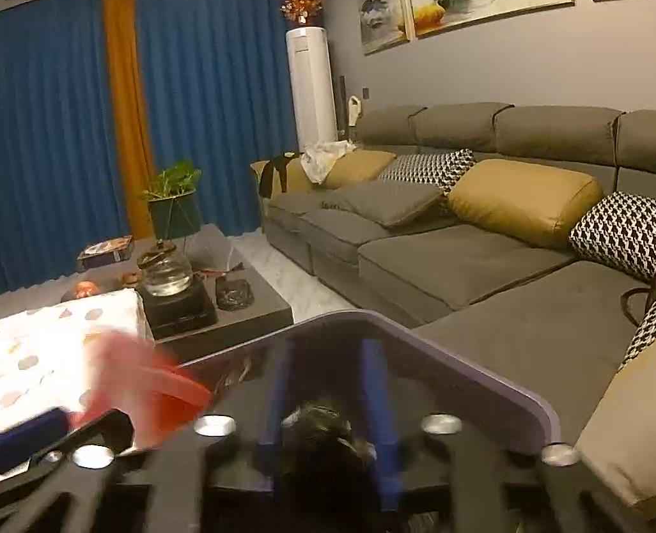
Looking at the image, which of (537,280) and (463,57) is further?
(463,57)

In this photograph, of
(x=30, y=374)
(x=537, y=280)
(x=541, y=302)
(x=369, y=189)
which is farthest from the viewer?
(x=369, y=189)

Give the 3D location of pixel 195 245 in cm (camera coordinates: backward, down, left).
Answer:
(-164.4, -9.1, 57.1)

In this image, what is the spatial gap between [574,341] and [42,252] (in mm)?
3508

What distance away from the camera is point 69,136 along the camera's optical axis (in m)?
2.574

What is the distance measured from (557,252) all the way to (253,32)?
3075mm

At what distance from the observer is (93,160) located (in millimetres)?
2719

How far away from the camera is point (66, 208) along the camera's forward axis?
8.852 feet

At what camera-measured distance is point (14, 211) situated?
2.479 metres

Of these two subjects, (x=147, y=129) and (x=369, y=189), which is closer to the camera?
(x=369, y=189)

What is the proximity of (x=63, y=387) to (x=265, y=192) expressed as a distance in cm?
249.1

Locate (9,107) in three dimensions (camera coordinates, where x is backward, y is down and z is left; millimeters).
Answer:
(-2248, -1281, 2612)

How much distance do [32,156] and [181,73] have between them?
143.7 centimetres

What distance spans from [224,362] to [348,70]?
11.071ft

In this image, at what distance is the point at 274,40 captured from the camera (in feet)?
10.234

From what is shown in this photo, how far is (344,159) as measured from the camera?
8.437 feet

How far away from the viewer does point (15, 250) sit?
254.5 centimetres

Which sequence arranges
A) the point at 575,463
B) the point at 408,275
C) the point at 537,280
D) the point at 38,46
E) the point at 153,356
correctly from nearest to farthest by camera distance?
the point at 575,463 → the point at 153,356 → the point at 537,280 → the point at 408,275 → the point at 38,46

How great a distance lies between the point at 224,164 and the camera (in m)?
3.238

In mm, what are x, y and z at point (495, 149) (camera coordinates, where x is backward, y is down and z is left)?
(-1750, -565, -822)

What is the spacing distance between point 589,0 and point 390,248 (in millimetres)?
1475

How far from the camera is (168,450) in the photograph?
0.071m

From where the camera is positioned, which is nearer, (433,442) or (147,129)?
(433,442)
